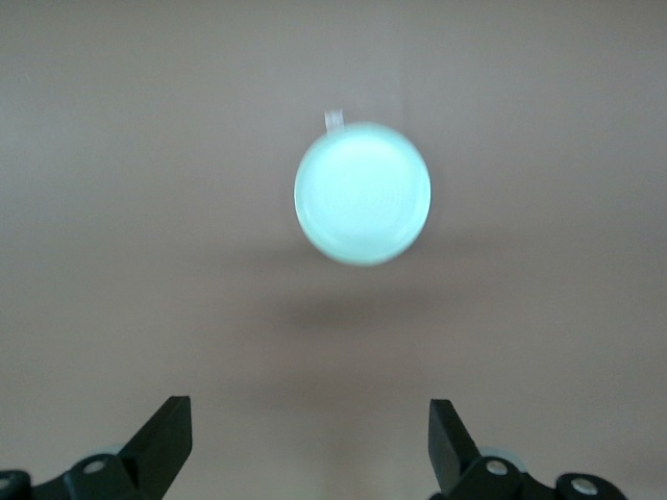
Query: Does the camera see the spot at pixel [463, 288] from a shorter distance than the spot at pixel [143, 433]? True or false?
Result: False
Query: distance camera the spot at pixel [273, 399]
Result: 63.5 cm
Query: Distance of the spot at pixel [470, 376] from the lens?
Result: 61.1 cm
Query: Tell me the distance from the camera to the spot at pixel [100, 276].
Result: 60.1 cm
Query: What is the depth value of the spot at pixel [372, 197]?
Result: 55.8 cm
Query: Compute the depth of the spot at pixel [7, 296] in camera coordinates.
Result: 61.4 cm
